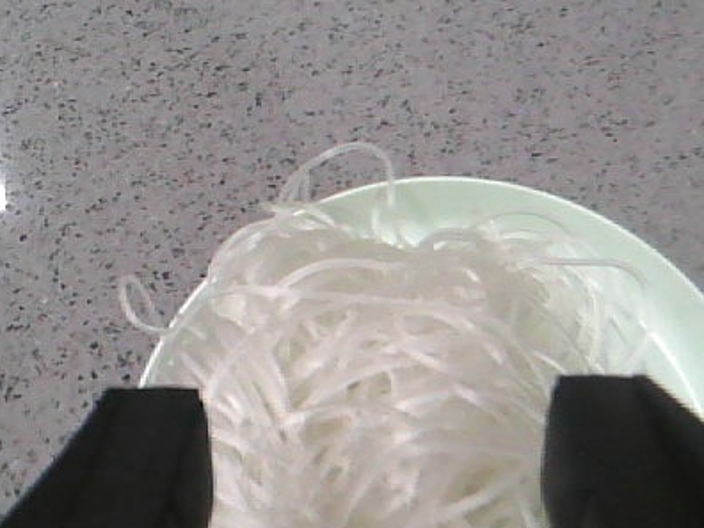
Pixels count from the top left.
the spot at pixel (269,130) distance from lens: 0.33 meters
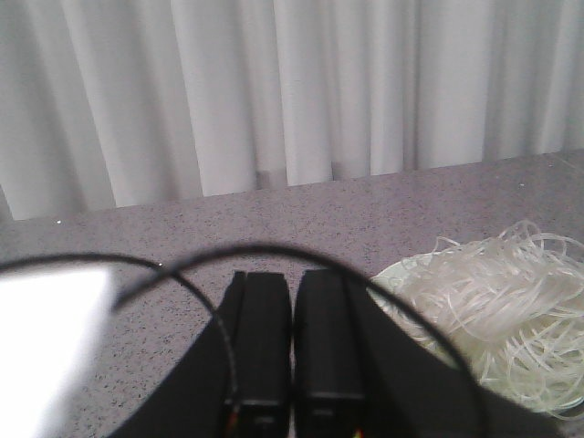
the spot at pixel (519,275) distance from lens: 0.30 meters
